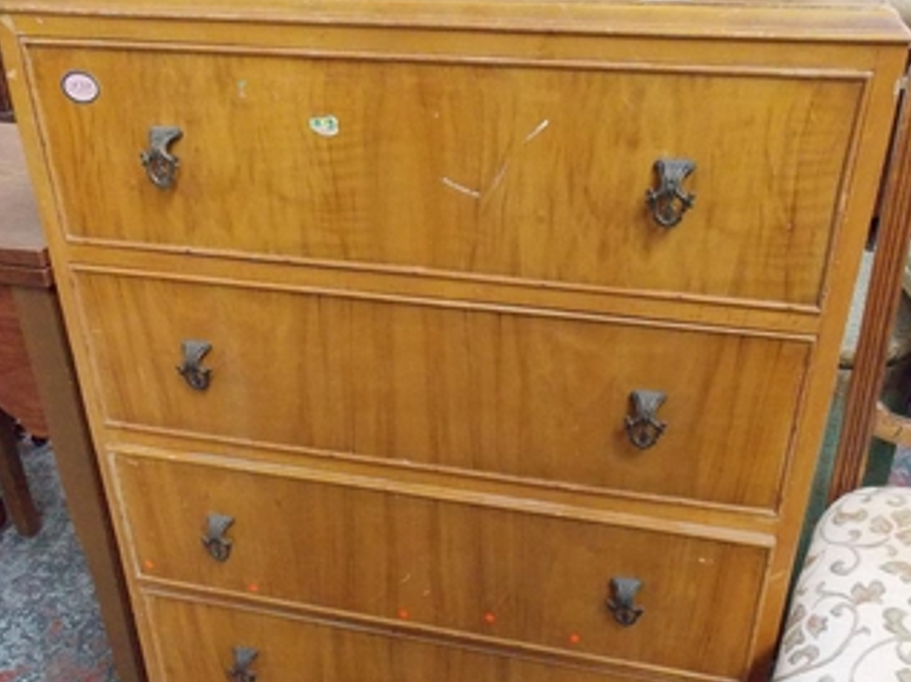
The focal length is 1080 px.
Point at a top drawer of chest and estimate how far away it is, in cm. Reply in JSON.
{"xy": [459, 161], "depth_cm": 93.7}
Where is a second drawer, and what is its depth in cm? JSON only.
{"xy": [454, 388], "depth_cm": 105.3}
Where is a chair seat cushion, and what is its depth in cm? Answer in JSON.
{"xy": [898, 654], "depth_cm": 99.7}
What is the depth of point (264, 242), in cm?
101.9
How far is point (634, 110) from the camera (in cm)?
88.2
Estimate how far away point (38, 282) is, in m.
1.11
